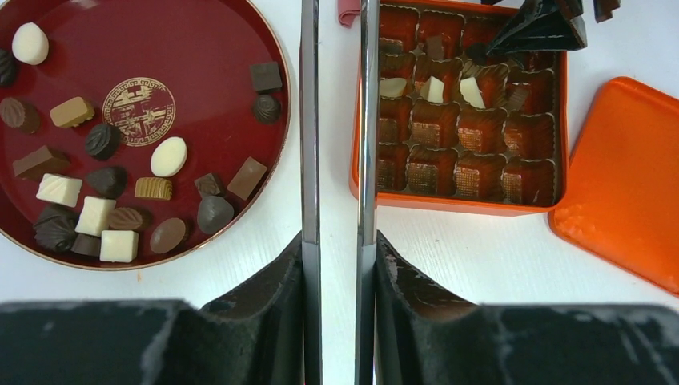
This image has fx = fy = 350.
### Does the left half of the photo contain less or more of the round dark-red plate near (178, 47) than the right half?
more

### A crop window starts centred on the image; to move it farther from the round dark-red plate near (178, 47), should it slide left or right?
right

